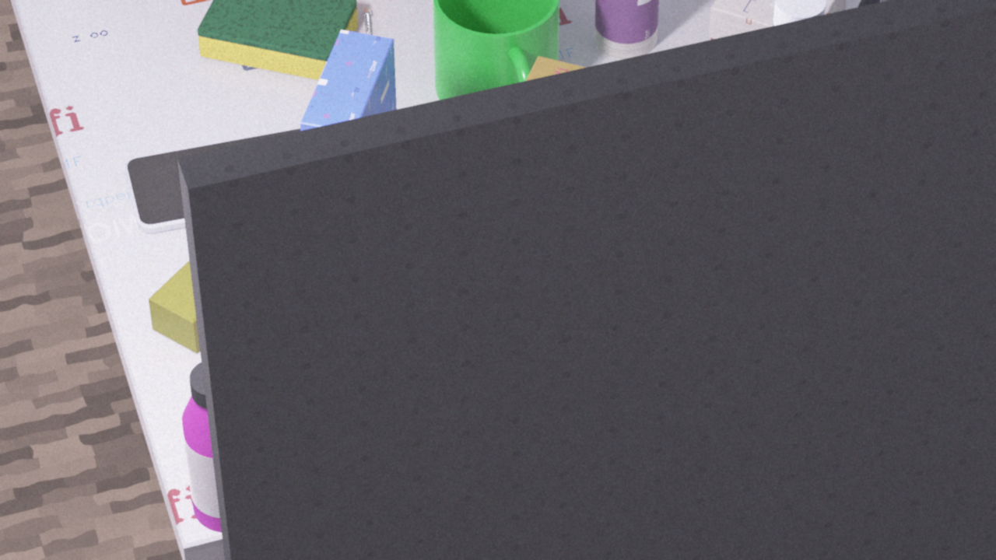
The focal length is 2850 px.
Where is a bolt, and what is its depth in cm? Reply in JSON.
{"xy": [366, 18], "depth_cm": 212.5}
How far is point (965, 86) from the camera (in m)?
1.329
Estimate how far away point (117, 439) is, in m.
2.824
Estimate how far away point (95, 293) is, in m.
2.958
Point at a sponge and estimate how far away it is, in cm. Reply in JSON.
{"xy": [275, 33], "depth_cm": 208.1}
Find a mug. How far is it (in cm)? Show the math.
Pixel: (488, 53)
Edge pixels: (434, 49), (558, 49)
Apparent span = 558 - 434 = 124 px
Actual span ≈ 8.8 cm
Distance = focal length × actual span / apparent span = 2850 × 8.8 / 124 = 202.3 cm
